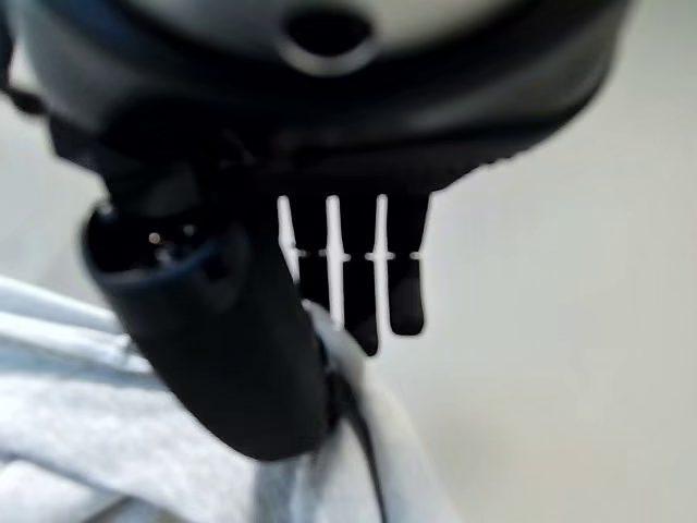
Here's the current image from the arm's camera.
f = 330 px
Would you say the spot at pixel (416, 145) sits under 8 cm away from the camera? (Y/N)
Y.
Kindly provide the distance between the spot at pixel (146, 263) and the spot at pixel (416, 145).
Approximately 6 cm.
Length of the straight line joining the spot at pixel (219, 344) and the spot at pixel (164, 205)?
Approximately 3 cm.
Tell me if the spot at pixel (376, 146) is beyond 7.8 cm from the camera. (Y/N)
N.
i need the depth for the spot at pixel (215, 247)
Approximately 6 cm.
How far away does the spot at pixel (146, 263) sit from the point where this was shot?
Approximately 6 cm.
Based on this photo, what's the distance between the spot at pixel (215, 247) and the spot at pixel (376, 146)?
Approximately 4 cm.
